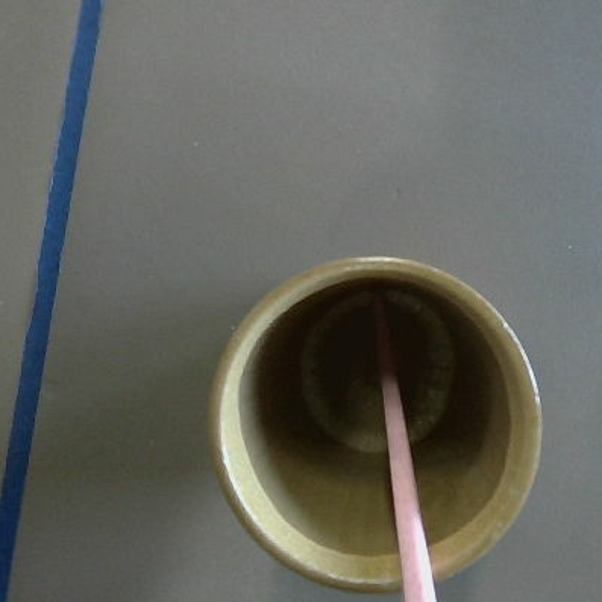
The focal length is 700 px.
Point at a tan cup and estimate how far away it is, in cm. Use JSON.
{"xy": [297, 416], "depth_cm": 28.3}
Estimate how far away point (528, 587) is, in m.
0.300
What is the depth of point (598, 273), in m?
0.298
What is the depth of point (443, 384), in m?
0.291
